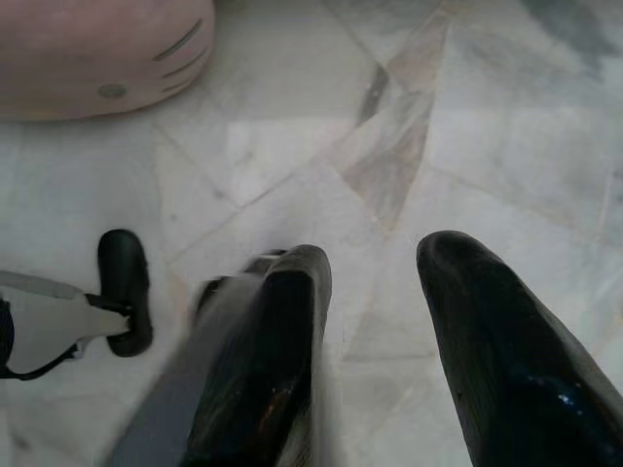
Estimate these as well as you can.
The distance between the lens and pixel (268, 177) is 61.1 centimetres.
The distance between the lens and the pillow seen at (97, 58) is 37.4 centimetres.
Along the camera's viewing axis, pixel (276, 77) is 60.2 centimetres out.
Taking depth into account, pixel (67, 236) and the pillow seen at (97, 58) are 32.7 centimetres apart.
The distance between the lens and pixel (73, 54) is 35.8 centimetres.
